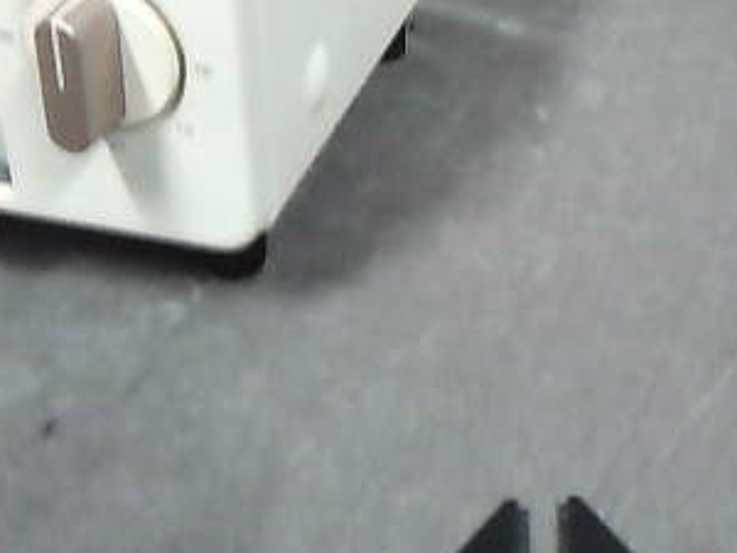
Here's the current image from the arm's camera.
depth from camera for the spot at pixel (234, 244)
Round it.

29 centimetres.

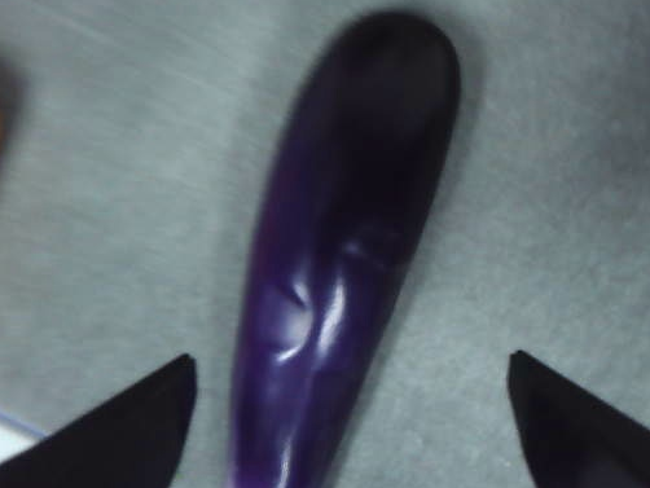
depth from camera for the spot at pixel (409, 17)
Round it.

18 centimetres.

